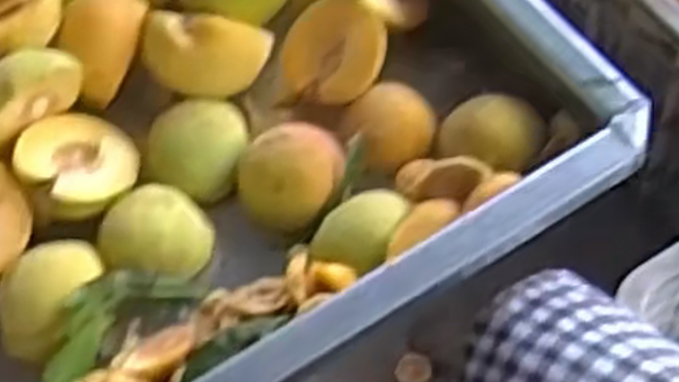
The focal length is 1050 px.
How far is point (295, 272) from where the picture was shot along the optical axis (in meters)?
0.51

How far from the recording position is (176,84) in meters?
0.58

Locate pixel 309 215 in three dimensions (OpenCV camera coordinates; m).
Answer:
(-0.016, 0.013, 0.550)

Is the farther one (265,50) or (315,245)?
(265,50)

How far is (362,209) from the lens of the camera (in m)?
0.54

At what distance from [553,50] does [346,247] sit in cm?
14.8

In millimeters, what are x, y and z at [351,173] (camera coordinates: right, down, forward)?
(6, -9, 555)

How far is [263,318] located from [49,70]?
0.564ft

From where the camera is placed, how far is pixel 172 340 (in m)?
0.52

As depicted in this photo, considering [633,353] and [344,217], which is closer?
[633,353]

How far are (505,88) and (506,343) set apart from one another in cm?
15.1

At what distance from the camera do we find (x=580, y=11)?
2.969 ft

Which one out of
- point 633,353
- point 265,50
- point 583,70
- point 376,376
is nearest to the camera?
point 633,353

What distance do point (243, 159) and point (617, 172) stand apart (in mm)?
193

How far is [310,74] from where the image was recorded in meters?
0.59

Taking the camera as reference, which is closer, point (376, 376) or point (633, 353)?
point (633, 353)

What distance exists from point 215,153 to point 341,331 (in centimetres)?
14.6

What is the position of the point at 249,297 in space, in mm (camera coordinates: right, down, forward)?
(-45, 53, 524)

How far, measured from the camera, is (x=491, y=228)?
0.49 m

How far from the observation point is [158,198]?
54.7 cm

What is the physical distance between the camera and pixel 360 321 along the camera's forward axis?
1.554ft

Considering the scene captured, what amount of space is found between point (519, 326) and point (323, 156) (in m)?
0.14

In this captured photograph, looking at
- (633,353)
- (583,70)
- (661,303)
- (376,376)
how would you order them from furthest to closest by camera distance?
(376,376) → (661,303) → (583,70) → (633,353)
